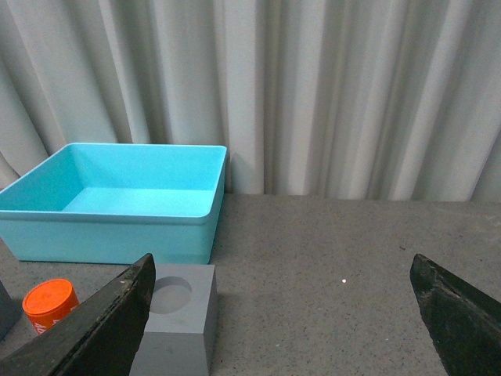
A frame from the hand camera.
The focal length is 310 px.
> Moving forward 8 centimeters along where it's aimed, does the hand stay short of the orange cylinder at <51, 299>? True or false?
True
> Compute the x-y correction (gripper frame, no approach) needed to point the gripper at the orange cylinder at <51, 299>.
0.216 meters to the left / 0.187 meters down
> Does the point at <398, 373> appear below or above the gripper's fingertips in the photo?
Below
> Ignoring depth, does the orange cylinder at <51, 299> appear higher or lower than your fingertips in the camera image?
Lower
